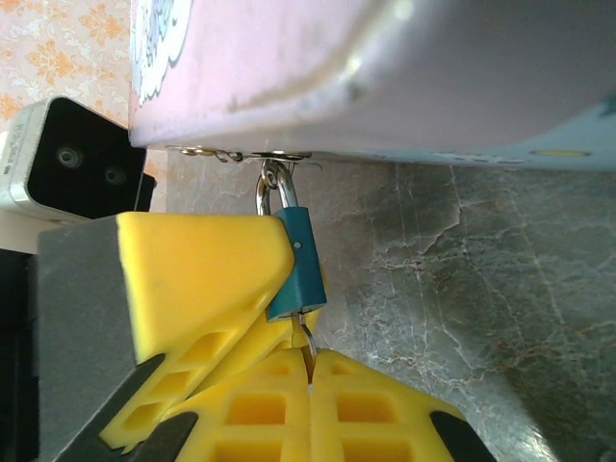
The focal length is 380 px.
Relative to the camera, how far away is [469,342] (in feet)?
0.317

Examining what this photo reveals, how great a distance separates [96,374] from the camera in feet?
0.248

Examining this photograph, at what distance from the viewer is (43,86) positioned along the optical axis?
0.531 metres

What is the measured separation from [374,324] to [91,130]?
0.129m

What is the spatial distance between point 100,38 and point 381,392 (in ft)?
2.192

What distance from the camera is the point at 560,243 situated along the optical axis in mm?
77

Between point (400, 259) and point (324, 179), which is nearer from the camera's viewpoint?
point (400, 259)

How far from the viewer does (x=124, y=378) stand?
0.073m

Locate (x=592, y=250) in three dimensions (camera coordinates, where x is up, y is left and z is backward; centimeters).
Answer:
(-0.4, -5.4, -7.2)

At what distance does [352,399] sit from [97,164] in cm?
13.0

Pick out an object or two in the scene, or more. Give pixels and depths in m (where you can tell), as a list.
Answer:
- padlock (300, 265): 0.090 m
- key (306, 339)

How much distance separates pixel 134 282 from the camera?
0.257 feet

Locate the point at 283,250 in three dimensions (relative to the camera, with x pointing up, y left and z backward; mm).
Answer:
(-5, 7, -88)

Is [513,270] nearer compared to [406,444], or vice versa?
[406,444]

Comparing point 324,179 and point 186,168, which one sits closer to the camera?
point 324,179

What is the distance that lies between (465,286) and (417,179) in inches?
1.38

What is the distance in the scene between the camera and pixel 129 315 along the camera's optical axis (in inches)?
3.01

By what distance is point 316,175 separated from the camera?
0.552 feet
